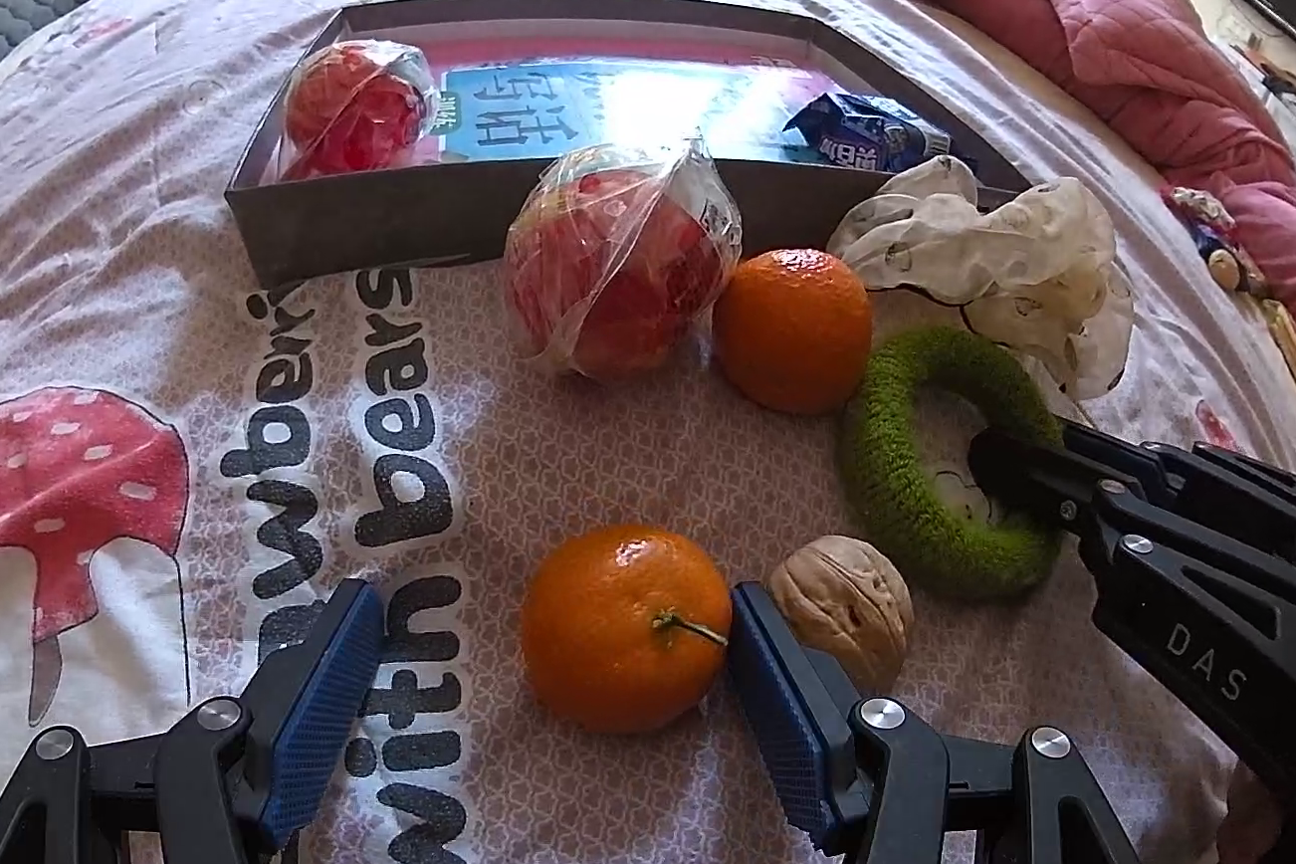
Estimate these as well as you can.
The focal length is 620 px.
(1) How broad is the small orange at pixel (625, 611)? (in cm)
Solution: 3.6 cm
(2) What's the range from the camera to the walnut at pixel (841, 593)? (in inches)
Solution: 4.0 in
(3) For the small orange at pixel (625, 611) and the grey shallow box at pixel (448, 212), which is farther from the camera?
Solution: the grey shallow box
